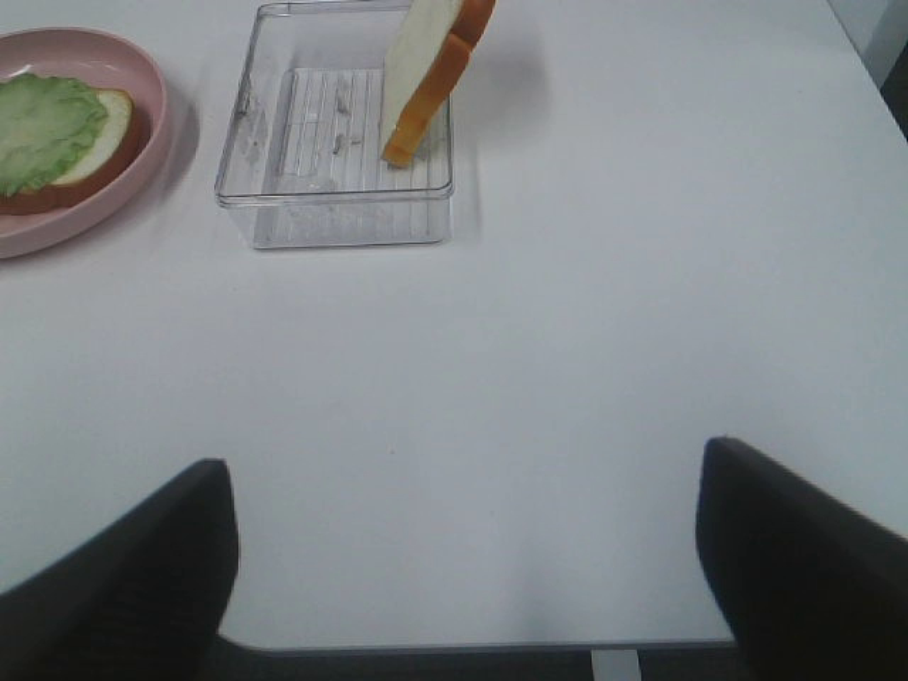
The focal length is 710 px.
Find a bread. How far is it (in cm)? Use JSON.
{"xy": [118, 142], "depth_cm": 45.3}
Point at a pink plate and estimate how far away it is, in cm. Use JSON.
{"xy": [105, 60], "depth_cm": 51.3}
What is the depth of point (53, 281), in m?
0.42
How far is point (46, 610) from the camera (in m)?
0.08
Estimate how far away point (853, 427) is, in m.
0.36
